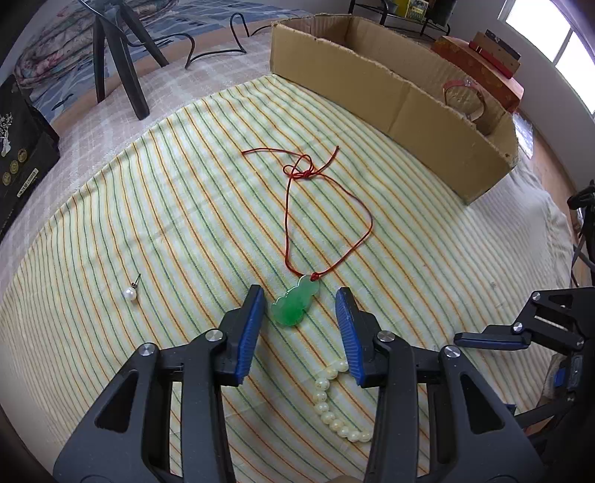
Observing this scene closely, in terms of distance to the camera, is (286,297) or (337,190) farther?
(337,190)

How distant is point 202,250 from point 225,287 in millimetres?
26

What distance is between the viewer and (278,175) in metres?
0.154

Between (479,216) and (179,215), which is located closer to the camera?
(179,215)

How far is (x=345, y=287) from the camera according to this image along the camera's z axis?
0.118 m

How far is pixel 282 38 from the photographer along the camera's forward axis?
15.7 cm

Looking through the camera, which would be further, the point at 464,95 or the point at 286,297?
the point at 464,95

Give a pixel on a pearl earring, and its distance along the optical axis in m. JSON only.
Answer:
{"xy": [131, 294], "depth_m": 0.108}

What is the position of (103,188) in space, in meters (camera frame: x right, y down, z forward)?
(-0.161, -0.038, 0.136)

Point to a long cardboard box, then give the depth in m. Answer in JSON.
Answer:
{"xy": [394, 100], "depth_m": 0.146}

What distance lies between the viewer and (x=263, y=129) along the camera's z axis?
16.9cm

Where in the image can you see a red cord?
(371, 223)

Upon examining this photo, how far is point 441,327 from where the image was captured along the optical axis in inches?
4.81

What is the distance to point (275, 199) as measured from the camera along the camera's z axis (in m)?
0.146

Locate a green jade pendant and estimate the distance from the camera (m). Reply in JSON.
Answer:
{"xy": [296, 305], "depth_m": 0.120}

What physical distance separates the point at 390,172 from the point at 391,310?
10.3 cm

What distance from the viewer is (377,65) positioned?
129 millimetres

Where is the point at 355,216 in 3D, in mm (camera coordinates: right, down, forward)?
(37, -12, 146)

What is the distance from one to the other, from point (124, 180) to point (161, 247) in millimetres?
75

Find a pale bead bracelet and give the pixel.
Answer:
[331,405]

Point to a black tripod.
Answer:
(119, 60)

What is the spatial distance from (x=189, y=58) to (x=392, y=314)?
376 millimetres

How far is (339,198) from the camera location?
15.0cm
